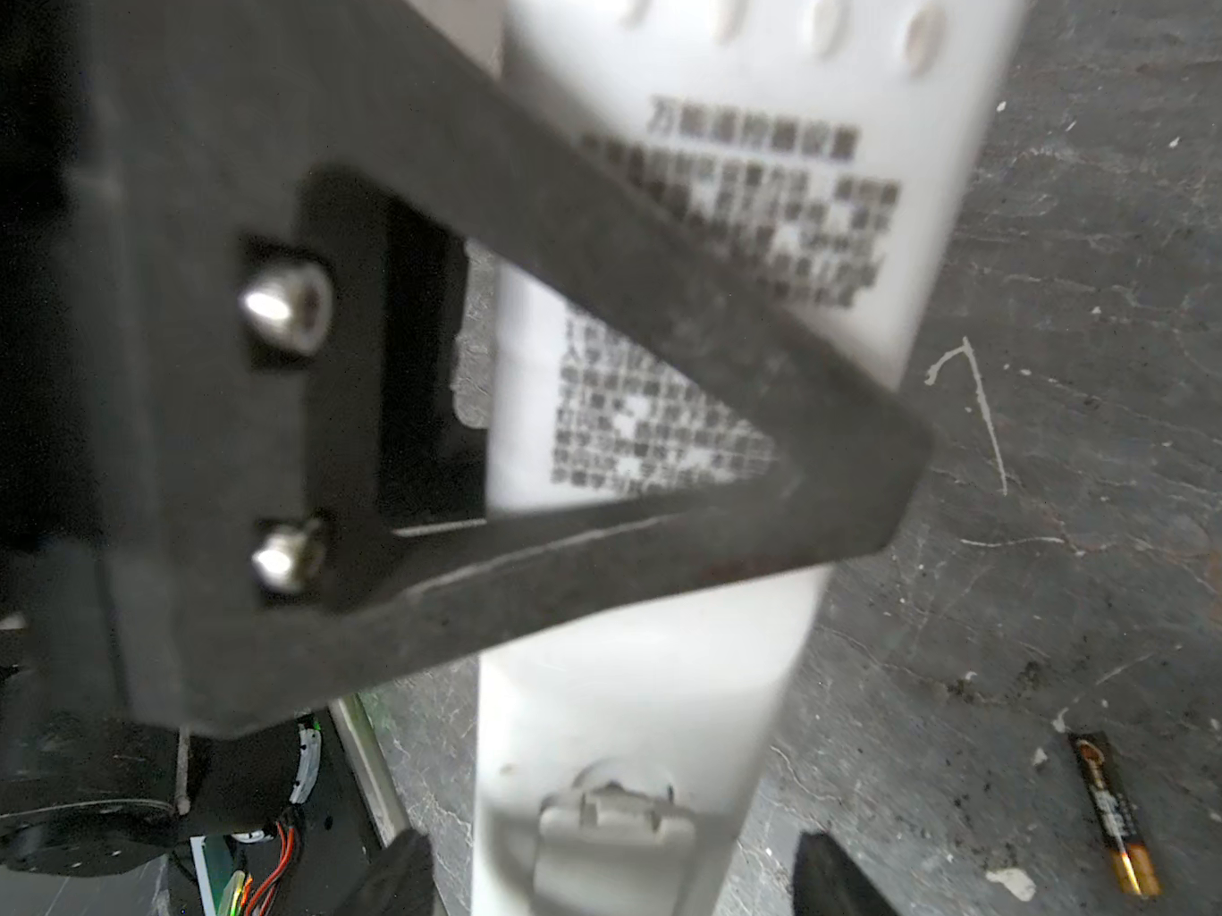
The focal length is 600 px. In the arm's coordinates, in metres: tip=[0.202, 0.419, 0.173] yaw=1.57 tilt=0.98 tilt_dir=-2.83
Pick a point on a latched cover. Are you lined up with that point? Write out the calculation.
Latched cover: at (617, 841)
Where the gripper would land if lowered vertically: (612, 858)
Error right in the picture: about 0.001 m
Error up in the picture: about 0.002 m
Picture right, in the arm's axes = (cos(yaw), sin(yaw)) = (cos(1.57), sin(1.57)) = (0.001, 1.000)
Picture up, in the arm's axes = (-sin(yaw), cos(yaw)) = (-1.000, 0.001)
Move = error right * picture right + error up * picture up = 0.001 * (0.001, 1.000) + 0.002 * (-1.000, 0.001) = (-0.002, 0.001) m
Goal = tip + move = (0.202, 0.419) + (-0.002, 0.001) = (0.200, 0.420) m
Length of the move = sqrt((-0.002)^2 + 0.001^2) = 0.002 m
Lined up (within 0.02 m)? 0.002 < 0.02, so yes
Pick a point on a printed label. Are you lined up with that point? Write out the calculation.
Printed label: at (801, 223)
Where the gripper would land if lowered vertically: (612, 858)
Error right in the picture: about 0.045 m
Error up in the picture: about 0.055 m
Picture right, in the arm's axes = (cos(yaw), sin(yaw)) = (cos(1.57), sin(1.57)) = (0.001, 1.000)
Picture up, in the arm's axes = (-sin(yaw), cos(yaw)) = (-1.000, 0.001)
Move = error right * picture right + error up * picture up = 0.045 * (0.001, 1.000) + 0.055 * (-1.000, 0.001) = (-0.055, 0.045) m
Goal = tip + move = (0.202, 0.419) + (-0.055, 0.045) = (0.147, 0.464) m
Length of the move = sqrt((-0.055)^2 + 0.045^2) = 0.071 m
Lined up (within 0.02 m)? 0.071 >= 0.02, so no
